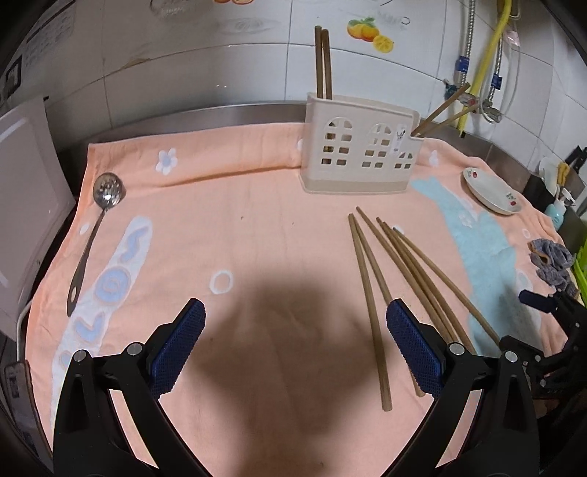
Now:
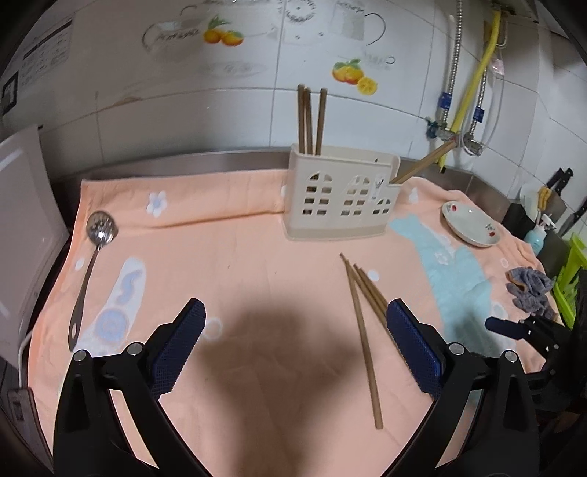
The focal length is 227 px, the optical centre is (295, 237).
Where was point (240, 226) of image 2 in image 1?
[255, 180]
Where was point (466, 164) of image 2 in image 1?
[485, 132]
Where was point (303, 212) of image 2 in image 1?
[322, 161]
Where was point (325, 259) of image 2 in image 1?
[346, 211]
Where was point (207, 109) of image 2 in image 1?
[219, 65]
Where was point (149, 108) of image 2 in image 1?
[159, 68]
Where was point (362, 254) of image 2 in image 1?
[385, 209]
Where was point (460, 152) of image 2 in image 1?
[479, 119]
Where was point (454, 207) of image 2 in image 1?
[474, 174]
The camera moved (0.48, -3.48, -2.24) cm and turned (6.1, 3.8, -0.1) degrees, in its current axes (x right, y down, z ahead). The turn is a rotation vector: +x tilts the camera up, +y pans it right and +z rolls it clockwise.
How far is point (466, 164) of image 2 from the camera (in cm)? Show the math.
Match in image 1: (485, 132)
Lens distortion: too large to triangulate
Depth ≈ 53.8 cm
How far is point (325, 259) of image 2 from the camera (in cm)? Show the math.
Match in image 1: (346, 211)
Lens distortion: small
Corrected for the turn = (346, 211) rotated by (-6.1, -3.8, 0.1) degrees = (330, 236)
Disparity in y = 236 − 259 = -23 px
Pixels from centre = 236 − 237 = -1 px
Depth = (focal length × move down − pixels from centre × move ahead) ÷ disparity = (227 × (-3.48) − (-1) × (-2.24)) ÷ (-23) = (-789.96 − 2.24) ÷ (-23) = -792.2 ÷ (-23) = 34.4 cm
